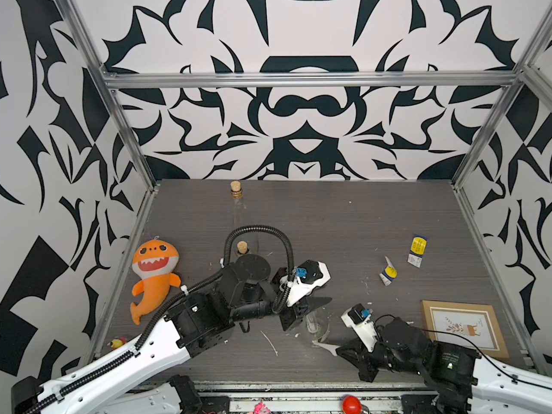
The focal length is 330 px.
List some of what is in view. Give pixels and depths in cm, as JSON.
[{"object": "red ball knob", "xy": [351, 405], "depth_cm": 73.9}]
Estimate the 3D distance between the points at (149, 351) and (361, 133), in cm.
92.2
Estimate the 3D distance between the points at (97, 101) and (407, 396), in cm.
115.9
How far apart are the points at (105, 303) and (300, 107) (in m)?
0.85
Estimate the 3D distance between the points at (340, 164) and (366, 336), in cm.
69.3
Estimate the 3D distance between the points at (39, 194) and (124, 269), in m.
0.39
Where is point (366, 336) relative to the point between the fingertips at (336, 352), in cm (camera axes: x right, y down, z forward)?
5.3, -6.3, -7.1
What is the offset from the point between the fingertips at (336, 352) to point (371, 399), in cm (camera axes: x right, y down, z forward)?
8.7, 12.5, 2.8
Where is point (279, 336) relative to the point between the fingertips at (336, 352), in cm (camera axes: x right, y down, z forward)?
-13.9, 0.3, 11.1
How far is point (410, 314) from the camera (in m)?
0.91
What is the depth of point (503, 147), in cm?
103.0
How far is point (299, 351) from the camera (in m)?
0.85
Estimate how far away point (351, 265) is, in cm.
101.1
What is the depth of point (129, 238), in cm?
112.3
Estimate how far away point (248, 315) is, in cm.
54.1
